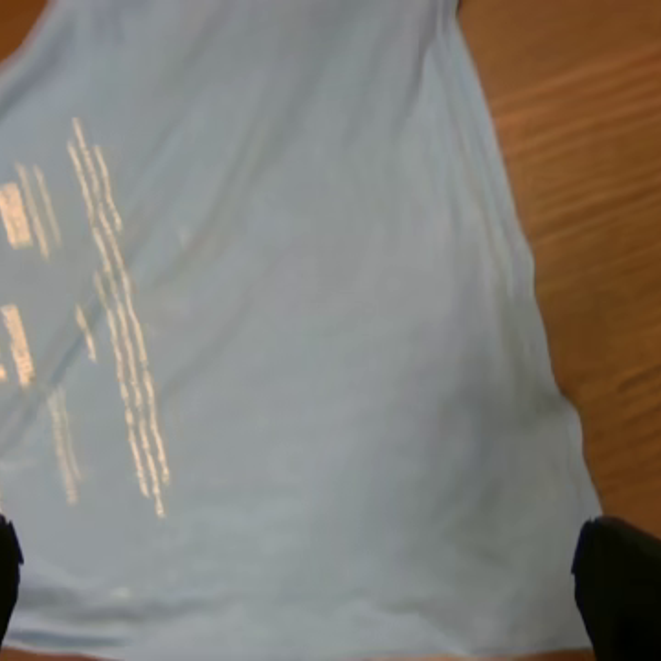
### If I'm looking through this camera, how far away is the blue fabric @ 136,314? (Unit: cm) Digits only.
38.0

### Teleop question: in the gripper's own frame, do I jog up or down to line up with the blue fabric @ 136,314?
down

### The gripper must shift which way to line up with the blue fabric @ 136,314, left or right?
left

